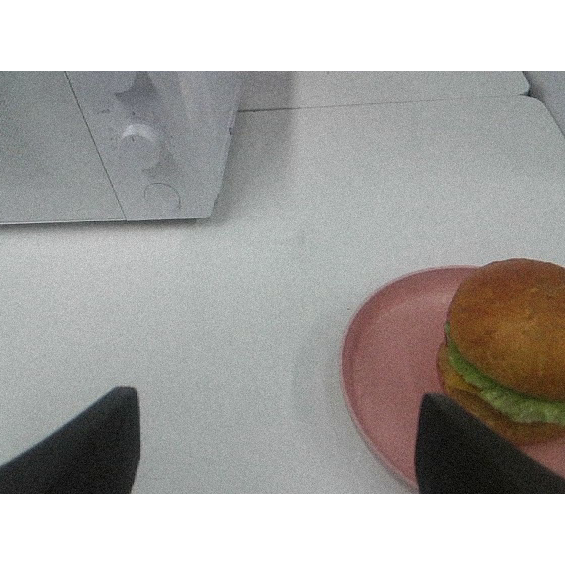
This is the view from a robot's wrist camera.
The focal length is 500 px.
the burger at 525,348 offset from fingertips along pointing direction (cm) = 16.4
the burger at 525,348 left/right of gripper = right
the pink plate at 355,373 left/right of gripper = right
